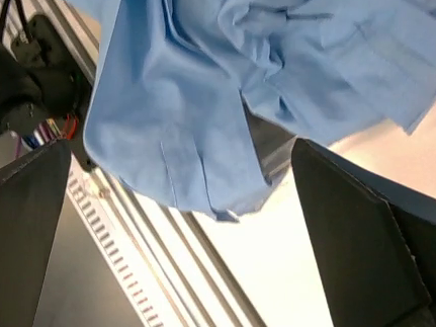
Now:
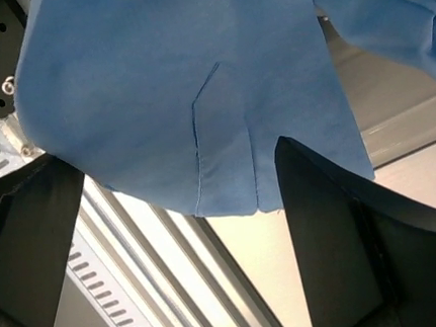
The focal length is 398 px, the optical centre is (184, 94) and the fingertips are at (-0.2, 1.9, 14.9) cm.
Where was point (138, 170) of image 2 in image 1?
[139, 175]
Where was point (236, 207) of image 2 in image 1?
[197, 203]
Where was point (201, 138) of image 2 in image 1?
[167, 159]
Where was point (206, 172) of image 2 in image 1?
[175, 179]
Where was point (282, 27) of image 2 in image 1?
[220, 106]
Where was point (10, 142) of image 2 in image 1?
[92, 189]
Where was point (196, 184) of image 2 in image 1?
[170, 185]
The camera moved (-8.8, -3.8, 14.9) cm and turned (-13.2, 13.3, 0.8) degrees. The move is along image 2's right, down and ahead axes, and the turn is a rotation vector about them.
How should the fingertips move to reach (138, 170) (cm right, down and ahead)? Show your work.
In image 1: (139, 175)
Lens distortion: small
Corrected for the turn = (139, 175) rotated by (13.2, -13.3, -0.8) degrees = (43, 85)
Disparity in x = 43 - 138 = -95 px
Pixels from centre = 43 - 184 = -141 px
Depth = (focal length * move right - pixels from centre * move ahead) / disparity = (398 * (-8.8) - (-141) * 14.9) / (-95) = (-3502.4 - (-2100.9)) / (-95) = -1401.5 / (-95) = 14.8 cm
Right of the camera = (x - centre x) * depth / focal length = (138 - 184) * 14.8 / 398 = -1.7 cm
Down from the camera = (y - centre y) * depth / focal length = (170 - 94) * 14.8 / 398 = 2.8 cm
Offset = (right, down, depth) - fingertips = (-1.7, 2.8, 14.8) - (-0.2, 1.9, 14.9) = (-1.5, 0.9, -0.1) cm
Between the fingers? yes
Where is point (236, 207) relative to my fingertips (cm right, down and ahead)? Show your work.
In image 1: (197, 203)
Lens distortion: small
Corrected for the turn = (197, 203) rotated by (13.2, -13.3, -0.8) degrees = (105, 110)
Disparity in x = 105 - 236 = -131 px
Pixels from centre = 105 - 184 = -79 px
Depth = (focal length * move right - pixels from centre * move ahead) / disparity = (398 * (-8.8) - (-79) * 14.9) / (-131) = (-3502.4 - (-1177.1)) / (-131) = -2325.3 / (-131) = 17.8 cm
Right of the camera = (x - centre x) * depth / focal length = (236 - 184) * 17.8 / 398 = 2.3 cm
Down from the camera = (y - centre y) * depth / focal length = (207 - 94) * 17.8 / 398 = 5.1 cm
Offset = (right, down, depth) - fingertips = (2.3, 5.1, 17.8) - (-0.2, 1.9, 14.9) = (2.5, 3.2, 2.9) cm
Between the fingers? no
